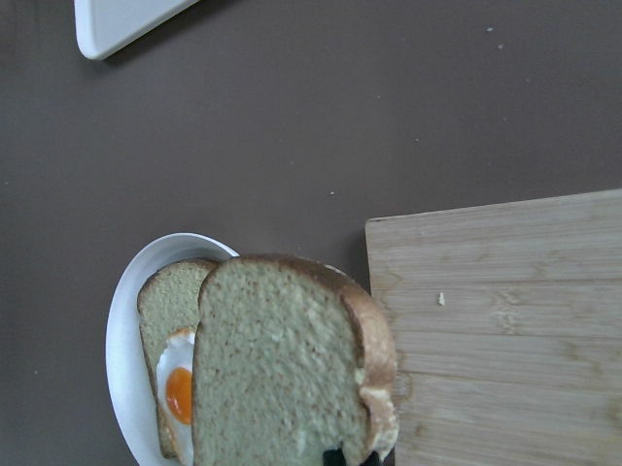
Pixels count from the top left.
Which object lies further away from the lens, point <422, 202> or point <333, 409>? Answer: point <422, 202>
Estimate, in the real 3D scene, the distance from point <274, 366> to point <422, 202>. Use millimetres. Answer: 141
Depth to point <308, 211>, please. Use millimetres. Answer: 306
